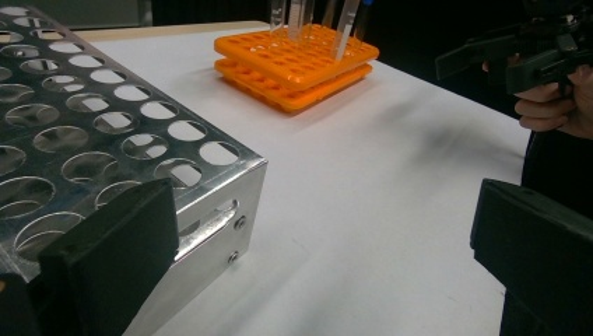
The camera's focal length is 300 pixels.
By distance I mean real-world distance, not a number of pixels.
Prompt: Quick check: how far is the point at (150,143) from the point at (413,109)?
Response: 38 centimetres.

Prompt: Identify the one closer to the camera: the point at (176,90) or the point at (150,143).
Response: The point at (150,143).

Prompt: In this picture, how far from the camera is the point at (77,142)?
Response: 13 centimetres.

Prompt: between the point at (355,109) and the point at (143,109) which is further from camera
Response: The point at (355,109).

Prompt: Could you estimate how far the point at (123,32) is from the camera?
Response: 48 centimetres.

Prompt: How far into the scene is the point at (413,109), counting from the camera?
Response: 43 centimetres.

